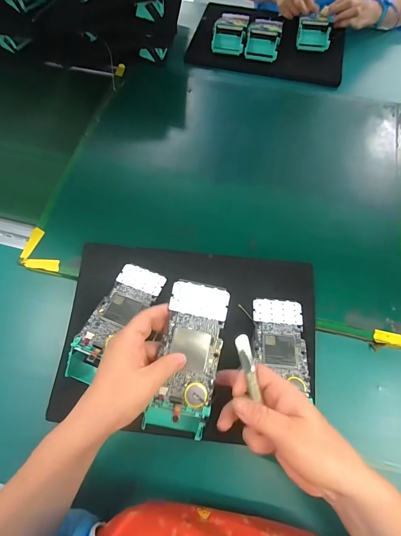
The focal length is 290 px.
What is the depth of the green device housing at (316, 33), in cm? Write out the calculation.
Endpoints: (313, 15), (313, 52)
Actual span ≈ 8.2 cm
Apparent span = 52 − 15 = 37 px
Distance = focal length × actual span / apparent span = 290 × 8.2 / 37 = 64.3 cm
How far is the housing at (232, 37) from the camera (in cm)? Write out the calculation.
Endpoints: (232, 13), (226, 55)
Actual span ≈ 9.4 cm
Apparent span = √((232 − 226)² + (55 − 13)²) = 42 px
Distance = focal length × actual span / apparent span = 290 × 9.4 / 42 = 64.9 cm
